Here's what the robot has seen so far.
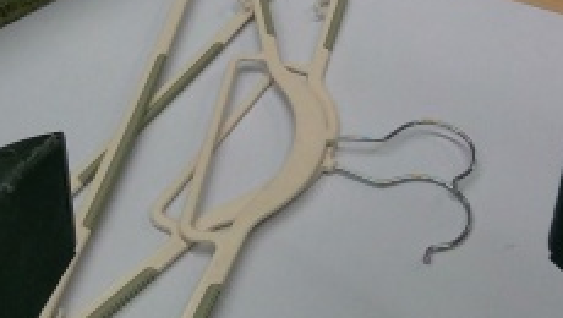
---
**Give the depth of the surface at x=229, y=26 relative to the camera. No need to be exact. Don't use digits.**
sixteen inches

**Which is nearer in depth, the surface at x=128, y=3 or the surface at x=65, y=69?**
the surface at x=65, y=69

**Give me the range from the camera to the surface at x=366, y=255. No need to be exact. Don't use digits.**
ten inches

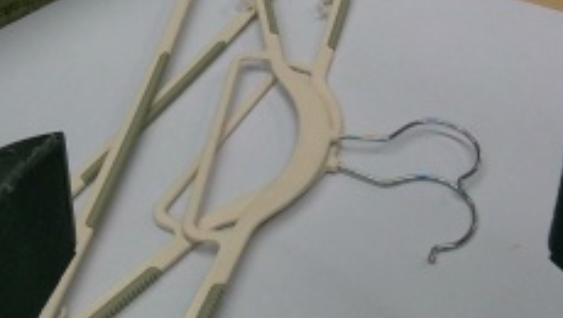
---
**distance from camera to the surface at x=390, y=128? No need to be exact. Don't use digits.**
thirteen inches

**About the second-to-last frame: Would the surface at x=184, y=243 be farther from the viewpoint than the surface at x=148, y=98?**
nope

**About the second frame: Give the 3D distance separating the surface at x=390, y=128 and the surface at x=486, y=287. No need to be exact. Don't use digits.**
four inches

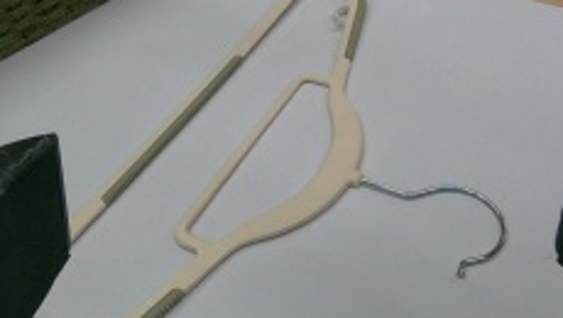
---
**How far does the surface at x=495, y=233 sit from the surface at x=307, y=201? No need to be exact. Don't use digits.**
four inches

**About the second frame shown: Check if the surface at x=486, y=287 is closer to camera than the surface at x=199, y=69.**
yep

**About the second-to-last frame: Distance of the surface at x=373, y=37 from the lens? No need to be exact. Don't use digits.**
fifteen inches

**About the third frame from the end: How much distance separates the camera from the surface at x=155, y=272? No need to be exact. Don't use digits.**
ten inches

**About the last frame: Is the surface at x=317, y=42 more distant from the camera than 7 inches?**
yep

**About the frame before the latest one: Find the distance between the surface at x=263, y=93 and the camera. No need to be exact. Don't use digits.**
fourteen inches

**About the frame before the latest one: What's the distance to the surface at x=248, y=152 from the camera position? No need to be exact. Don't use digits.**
twelve inches

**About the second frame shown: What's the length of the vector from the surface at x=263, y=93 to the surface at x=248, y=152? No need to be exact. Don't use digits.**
two inches

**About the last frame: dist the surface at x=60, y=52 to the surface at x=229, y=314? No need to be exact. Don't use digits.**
eleven inches

